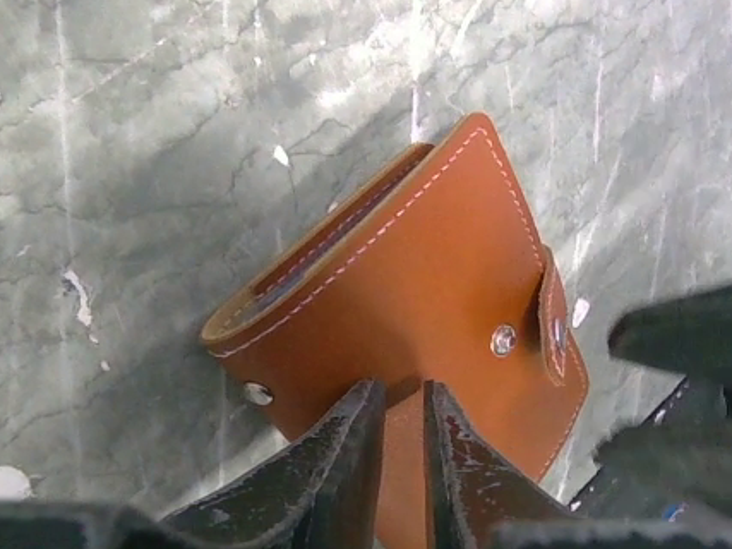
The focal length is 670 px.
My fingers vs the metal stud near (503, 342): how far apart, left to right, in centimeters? Right: 1.8 centimeters
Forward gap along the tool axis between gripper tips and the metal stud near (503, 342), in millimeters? 23 millimeters
